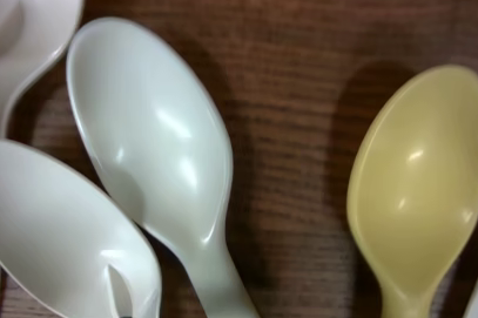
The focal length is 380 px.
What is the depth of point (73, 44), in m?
0.081
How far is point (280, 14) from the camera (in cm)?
9.0
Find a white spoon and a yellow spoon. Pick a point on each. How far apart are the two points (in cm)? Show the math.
White spoon: pixel (73, 250), depth ≈ 9.8 cm
Yellow spoon: pixel (417, 182), depth ≈ 8.9 cm
Difference in the image plane ≈ 8.6 cm
Depth difference = 9.8 - 8.9 = 0.9 cm
Distance = √(difference in the image plane² + depth difference²) = √(8.6² + 0.9²) = 8.6 cm
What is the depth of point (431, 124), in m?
0.084
